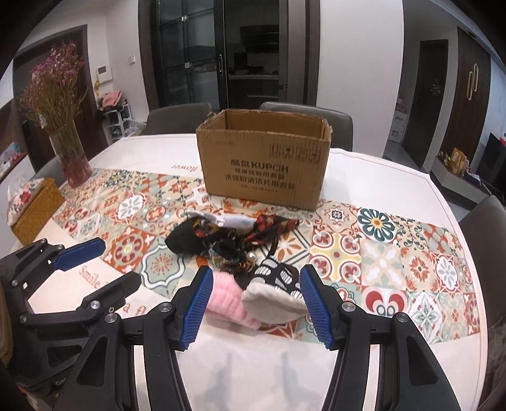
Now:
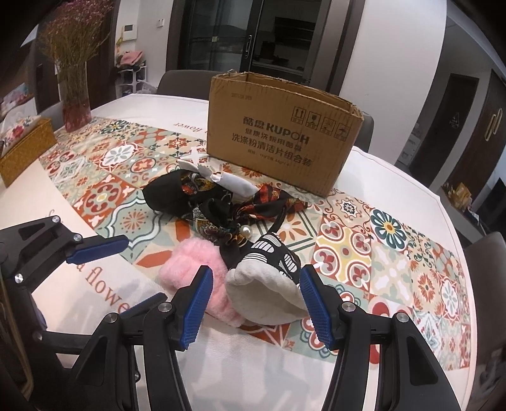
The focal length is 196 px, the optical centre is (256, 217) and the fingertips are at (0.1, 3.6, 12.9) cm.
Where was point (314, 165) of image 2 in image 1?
[298, 187]
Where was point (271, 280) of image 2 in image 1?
[270, 294]
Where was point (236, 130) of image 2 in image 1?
[227, 171]
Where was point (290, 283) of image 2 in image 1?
[284, 294]
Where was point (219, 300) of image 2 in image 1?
[240, 312]
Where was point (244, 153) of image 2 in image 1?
[238, 188]
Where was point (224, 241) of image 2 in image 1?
[236, 269]
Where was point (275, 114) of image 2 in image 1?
[256, 153]
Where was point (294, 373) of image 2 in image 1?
[305, 357]
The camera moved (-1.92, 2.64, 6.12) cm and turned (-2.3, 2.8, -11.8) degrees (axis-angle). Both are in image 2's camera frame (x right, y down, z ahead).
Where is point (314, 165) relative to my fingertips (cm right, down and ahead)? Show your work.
Match in image 1: (298, 187)
Lens distortion: too large to triangulate
Depth ~ 27.6 cm
Right of the camera ~ 8.7 cm
Down from the camera ~ -7.8 cm
From the fingertips = (right, down, depth) - fingertips = (8.7, -7.8, 27.6) - (0.1, 3.6, 12.9) = (8.6, -11.4, 14.7) cm
Between the fingers? no
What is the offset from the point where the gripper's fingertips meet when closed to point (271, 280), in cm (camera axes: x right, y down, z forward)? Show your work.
Match in image 1: (270, 294)
Lens distortion: small
Corrected for the turn = (270, 294) rotated by (2.3, -2.8, 11.8) degrees = (245, 285)
Parallax in x = 245 - 271 = -26 px
Pixels from centre = 245 - 256 = -11 px
Depth = (focal length * move right - pixels from centre * move ahead) / parallax = (196 * (-1.92) - (-11) * 6.12) / (-26) = (-376.32 - (-67.32)) / (-26) = -309 / (-26) = 11.9 cm
Right of the camera = (x - centre x) * depth / focal length = (271 - 256) * 11.9 / 196 = 0.9 cm
Down from the camera = (y - centre y) * depth / focal length = (280 - 217) * 11.9 / 196 = 3.8 cm
From the fingertips = (right, down, depth) - fingertips = (0.9, 3.8, 11.9) - (0.1, 3.6, 12.9) = (0.8, 0.2, -1.0) cm
Between the fingers? yes
